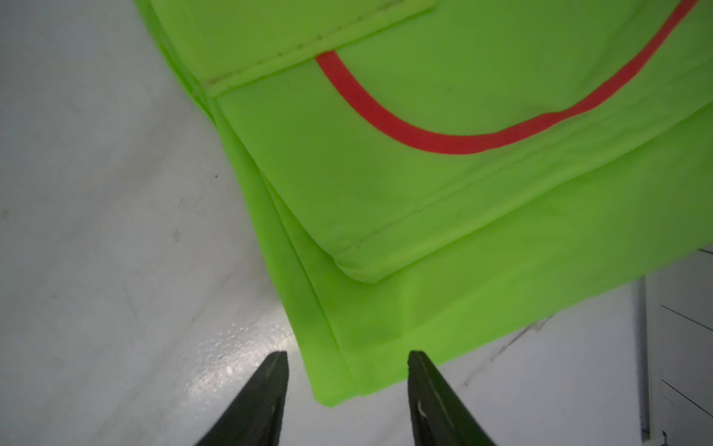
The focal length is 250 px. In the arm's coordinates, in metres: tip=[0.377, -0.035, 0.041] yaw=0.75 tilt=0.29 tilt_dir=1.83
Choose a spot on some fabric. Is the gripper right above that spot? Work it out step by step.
Fabric: pixel (422, 249)
Spot straight below the gripper: (348, 348)
Error right in the image ≈ 0.030 m
Error up in the image ≈ 0.039 m
Image right, in the arm's axes = (cos(yaw), sin(yaw)) = (cos(0.75), sin(0.75)) = (0.732, 0.682)
Image up, in the arm's axes = (-sin(yaw), cos(yaw)) = (-0.682, 0.732)
Move = error right × image right + error up × image up = 0.030 × (0.732, 0.682) + 0.039 × (-0.682, 0.732) = (-0.005, 0.049) m
Goal = tip + move = (0.377, -0.035) + (-0.005, 0.049) = (0.372, 0.014) m
Distance to move = √((-0.005)² + 0.049²) = 0.049 m
Lined up (within 0.02 m)? 0.049 ≥ 0.02, so no
